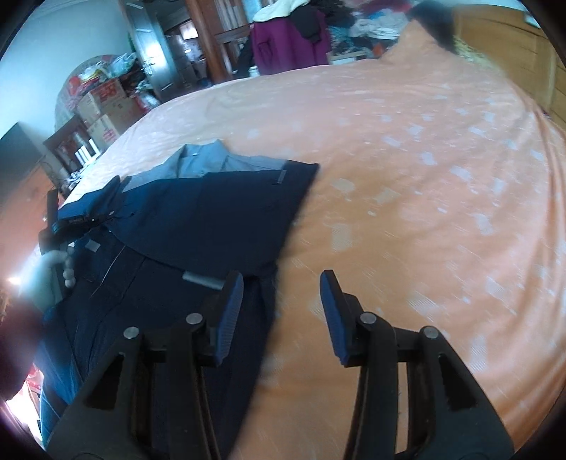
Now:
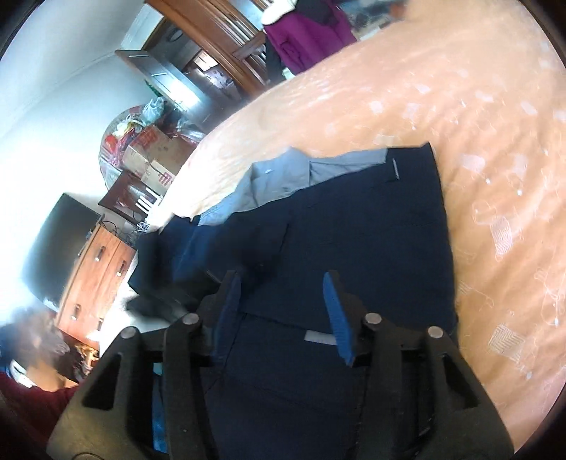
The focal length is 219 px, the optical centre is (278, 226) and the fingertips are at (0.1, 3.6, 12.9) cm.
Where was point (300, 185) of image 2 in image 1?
[213, 170]
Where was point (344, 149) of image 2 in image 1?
[255, 152]
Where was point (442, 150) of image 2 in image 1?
[326, 172]
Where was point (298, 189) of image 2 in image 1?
[210, 174]
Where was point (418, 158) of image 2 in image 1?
[301, 173]
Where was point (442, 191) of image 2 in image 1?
[305, 199]
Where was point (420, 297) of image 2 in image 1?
[260, 262]
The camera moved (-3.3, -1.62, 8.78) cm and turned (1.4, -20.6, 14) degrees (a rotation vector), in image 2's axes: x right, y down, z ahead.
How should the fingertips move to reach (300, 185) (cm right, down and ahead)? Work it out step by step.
Same point in image 1: (213, 170)
Lens distortion: too large to triangulate
Estimated depth ≈ 33.0 cm
Right of the camera ≈ 3.3 cm
Down from the camera ≈ -6.4 cm
From the fingertips = (right, down, depth) − fingertips = (3.3, -6.4, 33.0) − (0.1, 3.6, 12.9) = (3.2, -10.0, 20.1) cm
Between the fingers? no
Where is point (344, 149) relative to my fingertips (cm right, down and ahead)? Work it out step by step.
Same point in image 1: (255, 152)
Lens distortion: too large to triangulate
Estimated depth ≈ 31.7 cm
Right of the camera ≈ 10.3 cm
Down from the camera ≈ -12.1 cm
From the fingertips = (right, down, depth) − fingertips = (10.3, -12.1, 31.7) − (0.1, 3.6, 12.9) = (10.2, -15.7, 18.8) cm
Between the fingers? no
